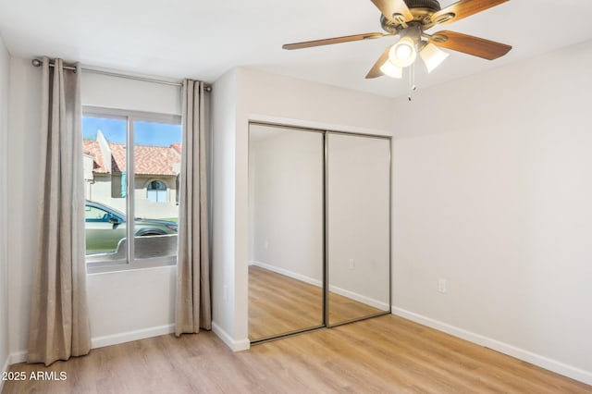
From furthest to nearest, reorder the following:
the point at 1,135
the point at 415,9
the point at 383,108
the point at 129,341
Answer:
the point at 383,108 > the point at 129,341 > the point at 1,135 > the point at 415,9

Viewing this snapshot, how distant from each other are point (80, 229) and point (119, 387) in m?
1.31

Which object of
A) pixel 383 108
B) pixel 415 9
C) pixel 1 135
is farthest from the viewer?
pixel 383 108

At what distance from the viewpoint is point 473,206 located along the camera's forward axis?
11.4ft

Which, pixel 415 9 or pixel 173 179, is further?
pixel 173 179

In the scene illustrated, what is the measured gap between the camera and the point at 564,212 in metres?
2.86

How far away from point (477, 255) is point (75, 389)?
3378 millimetres

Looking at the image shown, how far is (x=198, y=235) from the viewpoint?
143 inches

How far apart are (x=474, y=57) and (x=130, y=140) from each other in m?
3.08

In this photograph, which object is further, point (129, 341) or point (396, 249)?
point (396, 249)

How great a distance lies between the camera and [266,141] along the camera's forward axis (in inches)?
139

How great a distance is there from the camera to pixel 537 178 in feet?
9.92

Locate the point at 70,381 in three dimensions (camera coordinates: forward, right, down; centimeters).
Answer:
(274, -163, 133)

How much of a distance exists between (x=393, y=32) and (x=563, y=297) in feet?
7.88

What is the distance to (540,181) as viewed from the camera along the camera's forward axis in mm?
3004

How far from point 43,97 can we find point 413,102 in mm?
3453

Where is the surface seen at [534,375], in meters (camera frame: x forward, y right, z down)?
(2.85, 1.79, 1.34)

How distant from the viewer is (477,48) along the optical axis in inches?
78.2

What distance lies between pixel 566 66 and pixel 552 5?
2.85 ft

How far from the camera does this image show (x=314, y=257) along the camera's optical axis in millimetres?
3830

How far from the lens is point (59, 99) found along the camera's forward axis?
308cm

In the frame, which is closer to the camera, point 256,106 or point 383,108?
point 256,106

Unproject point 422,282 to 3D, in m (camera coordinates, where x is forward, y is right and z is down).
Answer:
(3.95, 1.32, 0.89)
